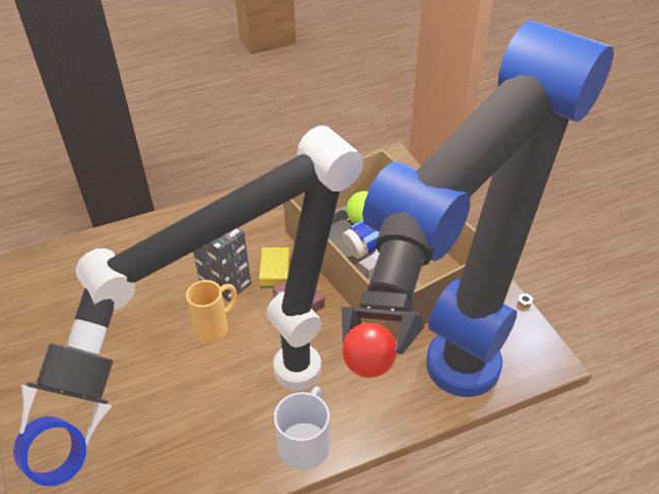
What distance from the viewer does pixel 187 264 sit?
1546 millimetres

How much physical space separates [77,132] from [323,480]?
1.678 meters

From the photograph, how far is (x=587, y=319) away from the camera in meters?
2.452

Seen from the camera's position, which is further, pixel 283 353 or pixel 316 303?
pixel 316 303

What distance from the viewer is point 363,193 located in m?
1.490

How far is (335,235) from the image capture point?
5.093ft

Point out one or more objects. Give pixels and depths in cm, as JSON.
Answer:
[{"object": "box", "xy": [225, 262], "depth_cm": 139.3}, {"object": "mug", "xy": [303, 423], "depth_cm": 126.3}, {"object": "sponge", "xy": [273, 266], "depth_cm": 149.4}]

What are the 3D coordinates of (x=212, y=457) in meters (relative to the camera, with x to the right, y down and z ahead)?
(-0.201, 0.363, 1.222)

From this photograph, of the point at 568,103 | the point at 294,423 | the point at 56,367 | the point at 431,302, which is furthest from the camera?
the point at 431,302

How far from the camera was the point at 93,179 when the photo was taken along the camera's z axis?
2566 mm

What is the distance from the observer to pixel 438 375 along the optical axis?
51.12 inches

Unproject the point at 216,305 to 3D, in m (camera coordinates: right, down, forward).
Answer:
(-0.211, 0.109, 1.334)

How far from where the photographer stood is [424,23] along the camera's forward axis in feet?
8.403

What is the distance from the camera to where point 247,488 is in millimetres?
1182

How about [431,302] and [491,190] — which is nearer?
[491,190]

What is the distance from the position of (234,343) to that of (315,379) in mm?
187

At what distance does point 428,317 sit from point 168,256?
22.42 inches

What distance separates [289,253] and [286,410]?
1.340 feet
